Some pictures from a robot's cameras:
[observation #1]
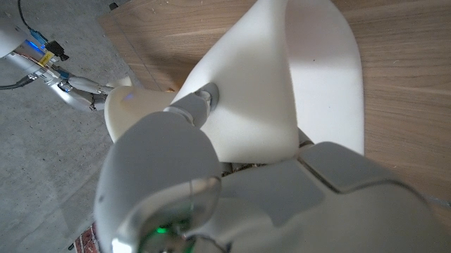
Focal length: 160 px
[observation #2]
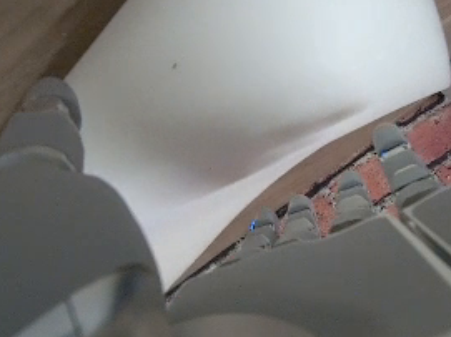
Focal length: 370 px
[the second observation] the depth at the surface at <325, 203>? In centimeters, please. 56.4 centimetres
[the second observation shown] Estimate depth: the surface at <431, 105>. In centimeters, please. 57.6 centimetres
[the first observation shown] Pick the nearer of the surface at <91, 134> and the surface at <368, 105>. the surface at <368, 105>
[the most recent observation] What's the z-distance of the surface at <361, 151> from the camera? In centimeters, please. 58.1 centimetres
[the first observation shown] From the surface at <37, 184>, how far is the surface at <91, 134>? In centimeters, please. 30.0 centimetres
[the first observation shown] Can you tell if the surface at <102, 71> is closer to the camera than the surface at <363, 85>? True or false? false
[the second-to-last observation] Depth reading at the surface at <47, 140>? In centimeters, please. 75.1 centimetres
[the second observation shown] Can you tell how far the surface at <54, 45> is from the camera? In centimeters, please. 20.3 centimetres
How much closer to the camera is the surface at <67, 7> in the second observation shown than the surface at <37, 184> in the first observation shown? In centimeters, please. 57.1 centimetres
